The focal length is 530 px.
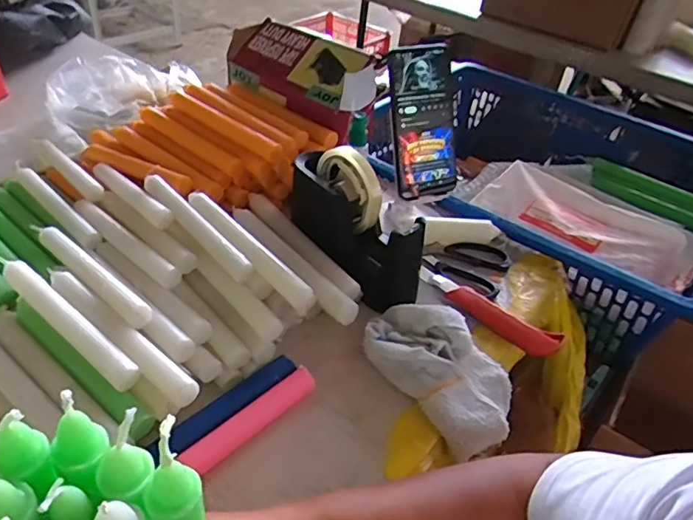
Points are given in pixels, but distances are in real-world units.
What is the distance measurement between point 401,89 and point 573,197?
13.82 inches

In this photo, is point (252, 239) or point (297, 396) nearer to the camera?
point (297, 396)

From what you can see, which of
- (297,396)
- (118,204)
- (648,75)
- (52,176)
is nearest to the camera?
(297,396)

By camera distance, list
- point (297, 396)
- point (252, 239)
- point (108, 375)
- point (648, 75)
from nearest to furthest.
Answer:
point (108, 375) → point (297, 396) → point (252, 239) → point (648, 75)

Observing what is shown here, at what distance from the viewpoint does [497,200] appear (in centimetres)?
79.1

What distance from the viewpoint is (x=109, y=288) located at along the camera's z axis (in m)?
0.481

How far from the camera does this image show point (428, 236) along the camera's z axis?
0.652 m

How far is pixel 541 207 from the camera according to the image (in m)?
0.775

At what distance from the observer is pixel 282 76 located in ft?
2.424

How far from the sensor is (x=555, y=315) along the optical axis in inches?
23.94

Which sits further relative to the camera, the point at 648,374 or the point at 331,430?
the point at 648,374

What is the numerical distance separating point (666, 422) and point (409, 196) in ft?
2.201

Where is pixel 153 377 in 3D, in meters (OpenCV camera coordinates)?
(-0.154, 0.094, 0.423)

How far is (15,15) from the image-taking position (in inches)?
35.52

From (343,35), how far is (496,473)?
1.939 meters

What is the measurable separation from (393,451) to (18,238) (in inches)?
18.20

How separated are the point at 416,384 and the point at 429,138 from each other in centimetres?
28.0

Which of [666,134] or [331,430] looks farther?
[666,134]

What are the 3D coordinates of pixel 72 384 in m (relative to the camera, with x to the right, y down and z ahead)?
(-0.223, 0.101, 0.431)

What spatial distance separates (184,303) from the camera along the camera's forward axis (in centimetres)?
49.4

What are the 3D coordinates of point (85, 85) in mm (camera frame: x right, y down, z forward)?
(-386, -258, 782)

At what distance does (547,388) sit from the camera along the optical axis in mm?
632

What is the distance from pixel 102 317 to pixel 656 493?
0.415 meters
